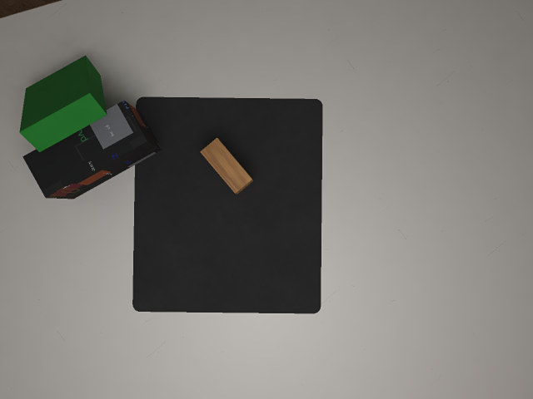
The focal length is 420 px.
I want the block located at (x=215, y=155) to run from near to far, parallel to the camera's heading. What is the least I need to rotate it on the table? 43°
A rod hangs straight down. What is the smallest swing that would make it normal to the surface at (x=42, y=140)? 45°
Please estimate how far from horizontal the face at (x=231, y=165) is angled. 0°
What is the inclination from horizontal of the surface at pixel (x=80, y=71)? 45°
